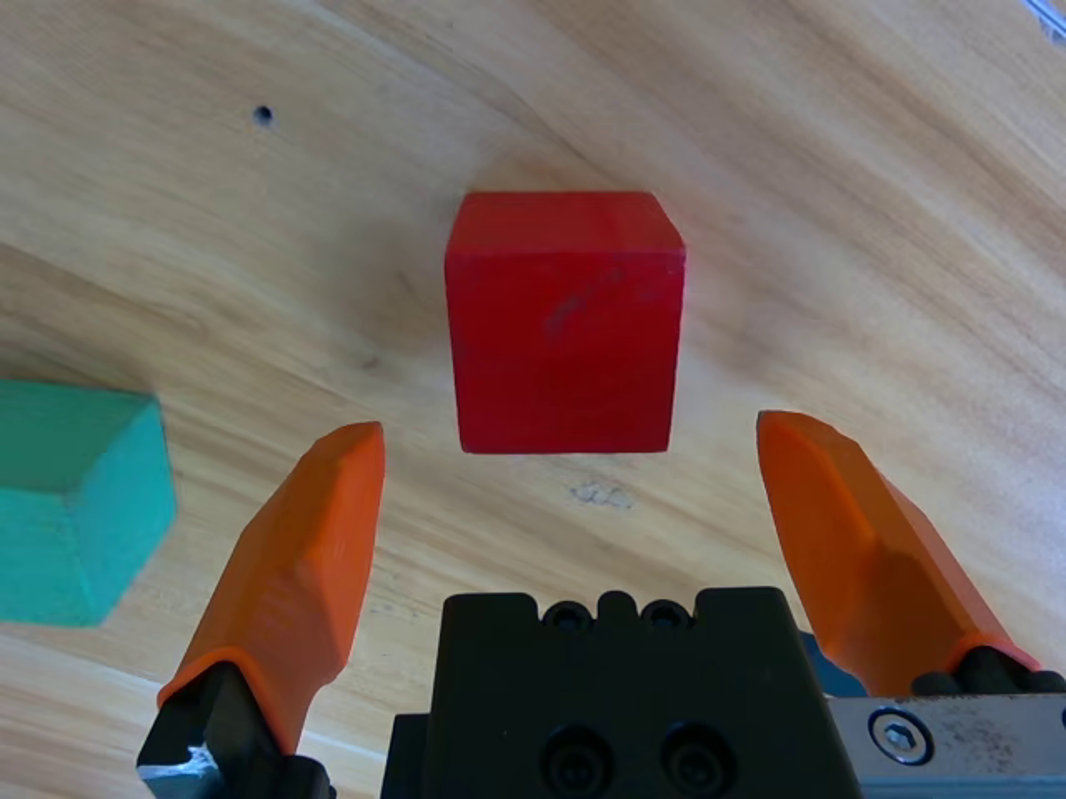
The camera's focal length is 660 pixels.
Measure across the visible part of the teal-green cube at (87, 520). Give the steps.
Actual size ≈ 5.7 cm
Opposite edges: (87, 388), (87, 625)
Size in pixels = 625 − 388 = 237 px
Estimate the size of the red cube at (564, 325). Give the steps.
Actual size ≈ 5.4 cm
Opposite edges: (564, 192), (564, 453)
Size in pixels = 453 − 192 = 261 px
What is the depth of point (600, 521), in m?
0.187
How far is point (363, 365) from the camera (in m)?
0.162
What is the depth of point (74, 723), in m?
0.237
